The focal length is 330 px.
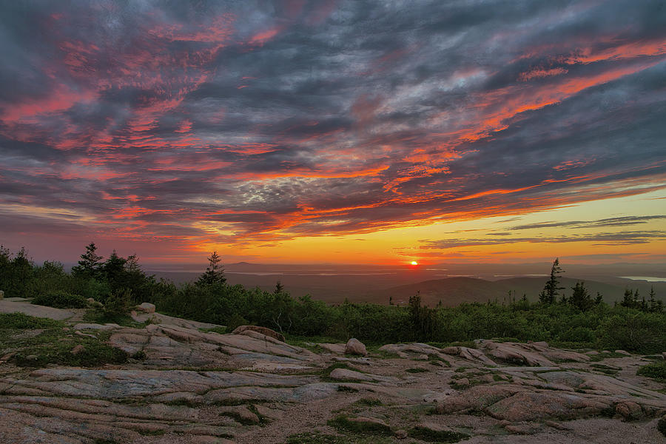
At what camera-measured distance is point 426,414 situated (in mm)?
12258

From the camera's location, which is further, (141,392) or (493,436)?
(141,392)

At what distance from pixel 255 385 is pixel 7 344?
1257cm

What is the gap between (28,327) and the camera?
1941 centimetres

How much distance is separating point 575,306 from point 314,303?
43.1m

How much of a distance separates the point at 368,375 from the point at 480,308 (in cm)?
3590

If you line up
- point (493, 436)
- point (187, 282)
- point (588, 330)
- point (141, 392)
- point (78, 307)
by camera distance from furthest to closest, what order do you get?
point (187, 282) → point (588, 330) → point (78, 307) → point (141, 392) → point (493, 436)

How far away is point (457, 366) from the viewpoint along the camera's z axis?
69.7 feet

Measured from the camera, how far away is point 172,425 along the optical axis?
997 cm

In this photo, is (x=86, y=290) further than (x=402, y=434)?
Yes

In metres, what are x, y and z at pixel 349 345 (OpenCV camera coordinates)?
(1.24, 9.16, 24.86)

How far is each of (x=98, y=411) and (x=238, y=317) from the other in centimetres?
2590

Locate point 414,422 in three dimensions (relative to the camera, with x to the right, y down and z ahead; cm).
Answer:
(276, 685, 1140)

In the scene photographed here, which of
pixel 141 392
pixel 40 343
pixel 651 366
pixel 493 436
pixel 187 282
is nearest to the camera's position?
pixel 493 436

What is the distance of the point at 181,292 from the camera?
48.1 m

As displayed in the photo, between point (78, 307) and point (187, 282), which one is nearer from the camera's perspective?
point (78, 307)

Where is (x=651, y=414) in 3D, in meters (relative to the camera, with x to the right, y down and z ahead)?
(10.97, 6.64, 11.52)

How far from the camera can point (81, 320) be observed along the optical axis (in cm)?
2412

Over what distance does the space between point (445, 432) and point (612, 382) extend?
486 inches

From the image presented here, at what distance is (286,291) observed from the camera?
1686 inches

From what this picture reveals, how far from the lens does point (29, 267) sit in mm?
42000

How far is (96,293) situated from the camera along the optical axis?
4094 centimetres

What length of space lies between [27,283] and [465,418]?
1898 inches
